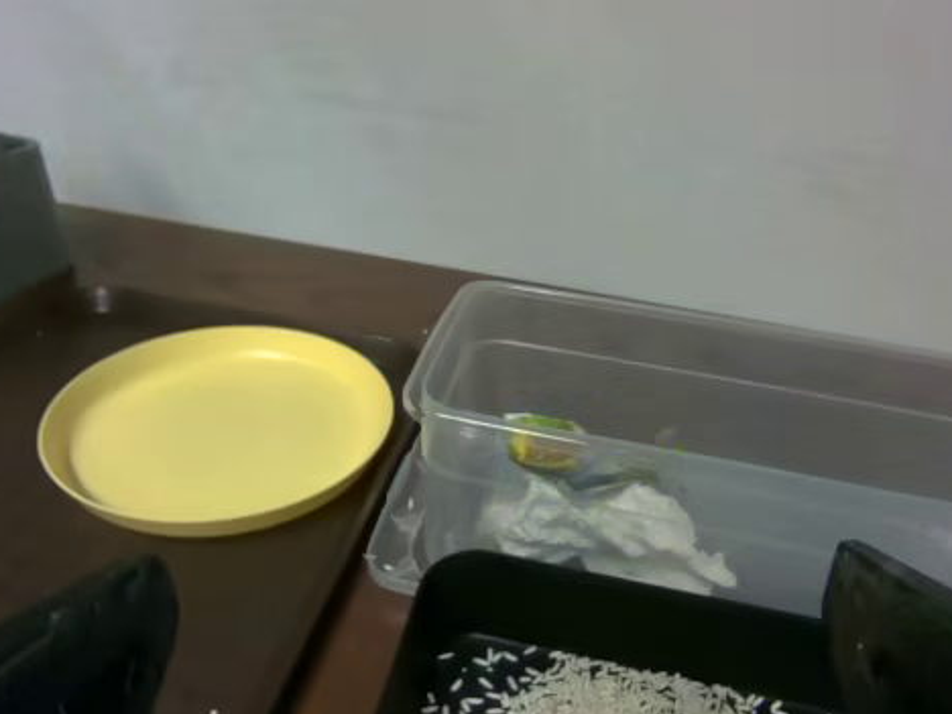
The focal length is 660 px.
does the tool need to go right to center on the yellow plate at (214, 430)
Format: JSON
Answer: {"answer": false}
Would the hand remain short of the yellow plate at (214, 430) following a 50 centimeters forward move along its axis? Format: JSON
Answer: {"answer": false}
